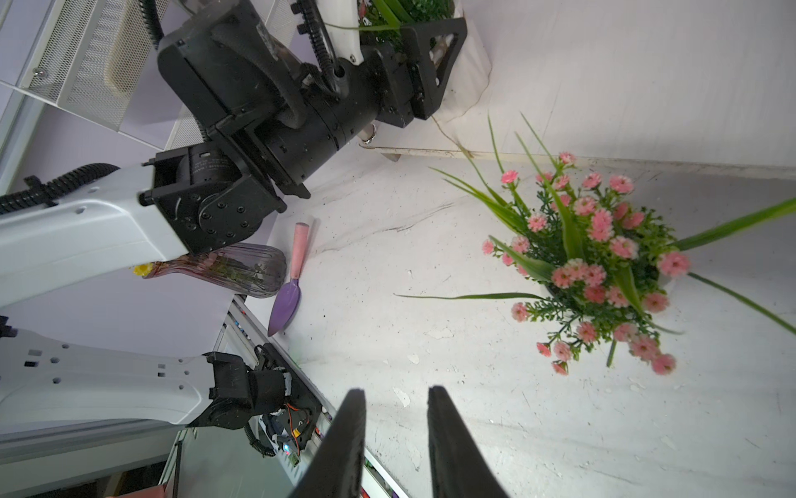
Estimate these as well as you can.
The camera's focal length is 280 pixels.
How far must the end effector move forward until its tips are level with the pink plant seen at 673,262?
4.7cm

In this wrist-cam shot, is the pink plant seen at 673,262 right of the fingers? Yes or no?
Yes

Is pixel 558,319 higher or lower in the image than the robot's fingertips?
Higher

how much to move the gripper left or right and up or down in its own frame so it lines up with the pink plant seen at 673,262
Right by 12.5cm / up by 2.5cm

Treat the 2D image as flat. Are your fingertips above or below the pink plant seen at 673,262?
Below

